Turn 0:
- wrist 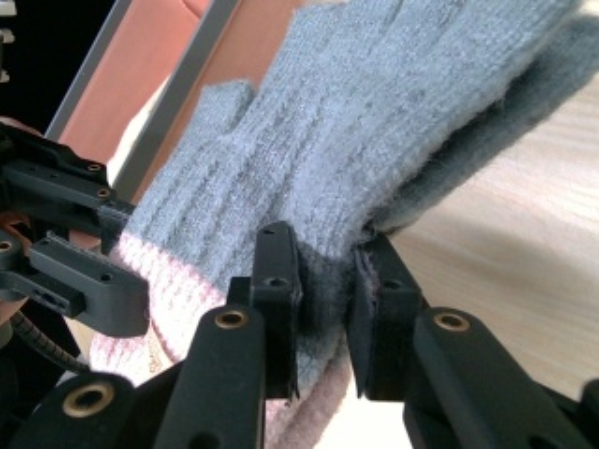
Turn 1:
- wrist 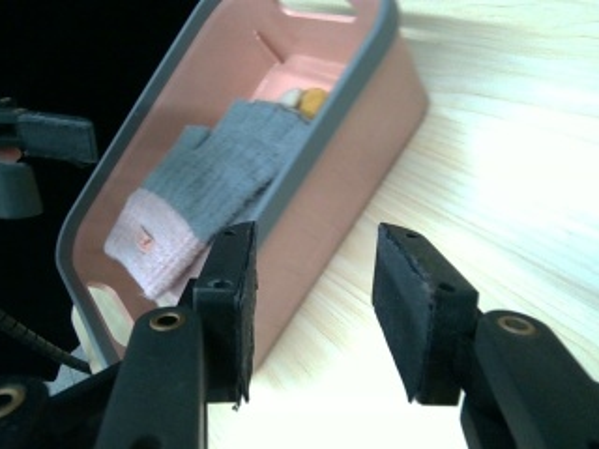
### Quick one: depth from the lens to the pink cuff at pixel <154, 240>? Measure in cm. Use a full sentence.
From the lens, the pink cuff at pixel <154, 240> is about 25.5 cm away.

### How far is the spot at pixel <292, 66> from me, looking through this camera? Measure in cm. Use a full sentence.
From the lens, the spot at pixel <292, 66> is about 37.0 cm away.

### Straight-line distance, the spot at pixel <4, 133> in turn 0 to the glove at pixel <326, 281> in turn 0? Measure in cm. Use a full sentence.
The distance from the spot at pixel <4, 133> in turn 0 to the glove at pixel <326, 281> in turn 0 is 17.0 cm.

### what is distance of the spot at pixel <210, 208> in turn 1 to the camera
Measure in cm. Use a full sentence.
From where the picture was taken, the spot at pixel <210, 208> in turn 1 is about 25.2 cm away.

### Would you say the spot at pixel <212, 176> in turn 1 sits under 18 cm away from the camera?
Nope

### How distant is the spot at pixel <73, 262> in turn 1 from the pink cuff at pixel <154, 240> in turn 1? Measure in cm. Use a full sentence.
The direct distance between the pink cuff at pixel <154, 240> in turn 1 and the spot at pixel <73, 262> in turn 1 works out to 10.9 cm.

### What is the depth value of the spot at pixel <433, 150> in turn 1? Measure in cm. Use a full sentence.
The spot at pixel <433, 150> in turn 1 appears at a camera distance of 26.3 cm.

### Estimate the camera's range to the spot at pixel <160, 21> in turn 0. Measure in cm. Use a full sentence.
The distance from the camera to the spot at pixel <160, 21> in turn 0 comes out to 40.4 cm.

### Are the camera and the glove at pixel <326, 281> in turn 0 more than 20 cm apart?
Nope

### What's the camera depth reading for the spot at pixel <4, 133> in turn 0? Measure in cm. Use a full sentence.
The range from the camera to the spot at pixel <4, 133> in turn 0 is 17.4 cm.

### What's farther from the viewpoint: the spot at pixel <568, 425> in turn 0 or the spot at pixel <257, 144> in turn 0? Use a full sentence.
Checking the spot at pixel <568, 425> in turn 0 against the spot at pixel <257, 144> in turn 0, the farther from the camera turns out to be the spot at pixel <257, 144> in turn 0.

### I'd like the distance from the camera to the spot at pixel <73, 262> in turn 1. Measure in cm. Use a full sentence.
The distance from the camera to the spot at pixel <73, 262> in turn 1 comes out to 31.6 cm.

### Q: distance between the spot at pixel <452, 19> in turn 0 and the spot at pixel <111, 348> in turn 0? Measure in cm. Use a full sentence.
The distance of the spot at pixel <452, 19> in turn 0 from the spot at pixel <111, 348> in turn 0 is about 14.9 cm.

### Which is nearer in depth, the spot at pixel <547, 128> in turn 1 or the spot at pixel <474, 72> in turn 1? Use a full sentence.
When the spot at pixel <547, 128> in turn 1 and the spot at pixel <474, 72> in turn 1 are compared by distance to the camera, the closer is the spot at pixel <547, 128> in turn 1.

